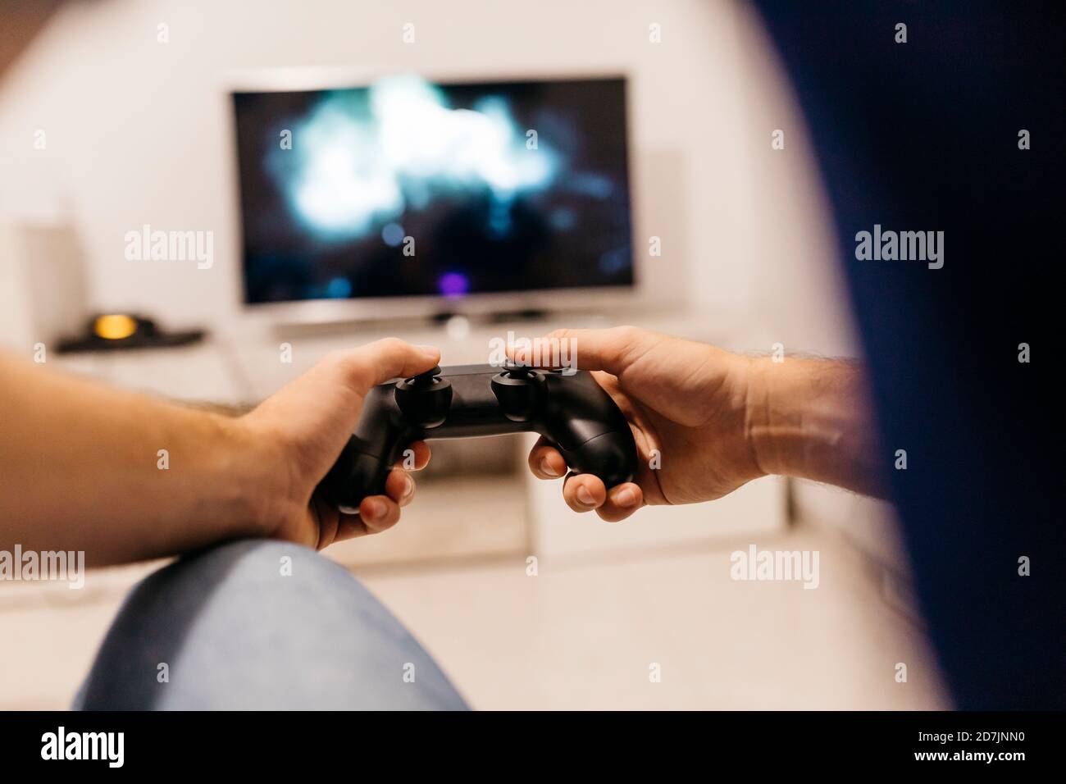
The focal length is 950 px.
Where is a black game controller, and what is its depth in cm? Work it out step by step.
Pixel: (483, 415)
Edges: (348, 439), (619, 411)
Span in the image = sqrt((619 - 348)^2 + (439 - 411)^2) = 272 px
Actual span: about 15.5 cm
Distance from the camera = focal length * actual span / span in the image = 950 * 15.5 / 272 = 54.1 cm
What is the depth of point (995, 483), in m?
0.45
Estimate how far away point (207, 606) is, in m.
0.39
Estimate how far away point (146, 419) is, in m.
0.41
